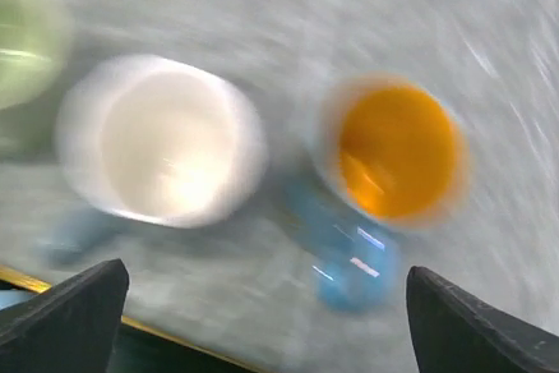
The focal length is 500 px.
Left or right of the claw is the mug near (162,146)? Left.
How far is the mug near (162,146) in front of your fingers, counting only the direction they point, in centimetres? 11 centimetres.
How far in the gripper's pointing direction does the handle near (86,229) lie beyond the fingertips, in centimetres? 12 centimetres.
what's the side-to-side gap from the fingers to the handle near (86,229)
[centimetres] 13 centimetres left.
